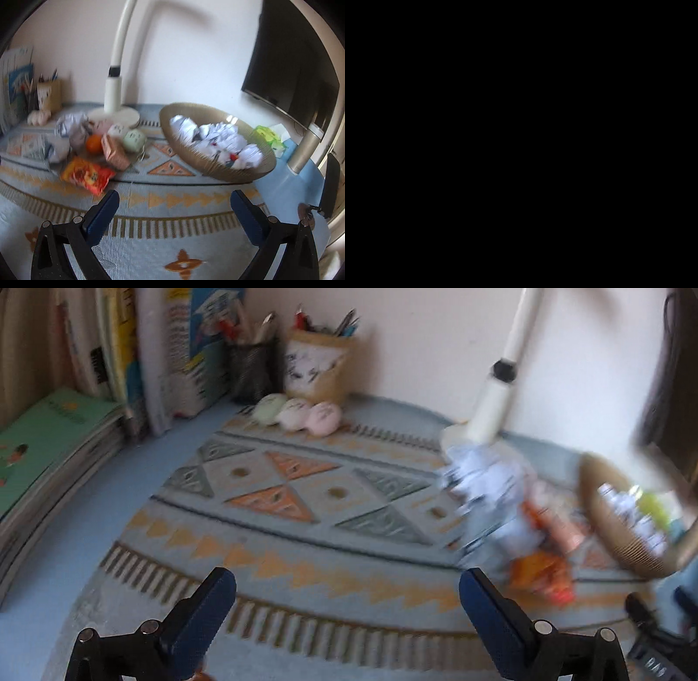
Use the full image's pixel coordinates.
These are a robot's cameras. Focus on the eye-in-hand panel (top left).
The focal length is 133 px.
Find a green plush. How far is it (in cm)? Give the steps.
Position in the image: (134, 141)
Endpoints: (125, 135), (143, 146)
Size in pixels = sqrt((143 - 125)^2 + (146 - 135)^2) = 21 px
Actual size ≈ 4.0 cm
Distance from the camera = focal length * actual size / size in pixels = 133 * 4.0 / 21 = 25.3 cm
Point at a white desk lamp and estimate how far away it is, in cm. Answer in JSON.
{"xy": [113, 86], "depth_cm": 28.4}
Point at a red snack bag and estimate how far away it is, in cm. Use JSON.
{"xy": [86, 174], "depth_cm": 15.3}
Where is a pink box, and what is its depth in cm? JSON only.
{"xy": [113, 154], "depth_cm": 17.9}
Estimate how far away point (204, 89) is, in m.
0.40
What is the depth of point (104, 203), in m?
0.08
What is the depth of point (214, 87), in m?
0.40
